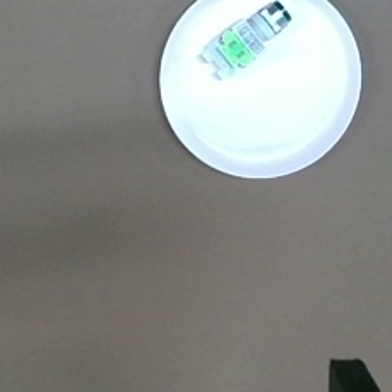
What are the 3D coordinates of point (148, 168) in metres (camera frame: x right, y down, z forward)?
(-0.046, -0.027, 0.637)

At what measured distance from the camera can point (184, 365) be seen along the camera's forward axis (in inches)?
27.21

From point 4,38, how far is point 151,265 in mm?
261

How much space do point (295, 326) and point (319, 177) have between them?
15.4cm

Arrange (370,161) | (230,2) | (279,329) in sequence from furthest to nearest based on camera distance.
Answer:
(279,329), (370,161), (230,2)

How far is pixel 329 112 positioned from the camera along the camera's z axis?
623mm

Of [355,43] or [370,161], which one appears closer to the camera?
[355,43]

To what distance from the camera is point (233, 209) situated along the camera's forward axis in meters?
0.649

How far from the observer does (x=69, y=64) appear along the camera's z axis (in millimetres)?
610

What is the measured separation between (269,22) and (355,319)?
1.012ft

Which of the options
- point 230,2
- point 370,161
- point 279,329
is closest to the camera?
point 230,2

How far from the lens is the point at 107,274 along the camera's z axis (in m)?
0.665

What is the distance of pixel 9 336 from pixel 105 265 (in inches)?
4.88

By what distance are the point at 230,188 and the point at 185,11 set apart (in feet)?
0.572

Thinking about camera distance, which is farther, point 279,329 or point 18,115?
point 279,329

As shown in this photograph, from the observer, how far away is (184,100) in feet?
2.024

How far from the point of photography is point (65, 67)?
61.0 cm

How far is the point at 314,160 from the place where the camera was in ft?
2.031

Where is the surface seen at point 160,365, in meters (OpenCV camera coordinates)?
(-0.037, 0.171, 0.691)

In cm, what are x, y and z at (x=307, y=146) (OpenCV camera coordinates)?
(10.4, -4.8, 62.5)

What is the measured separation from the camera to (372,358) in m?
0.693

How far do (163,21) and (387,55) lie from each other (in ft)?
0.694
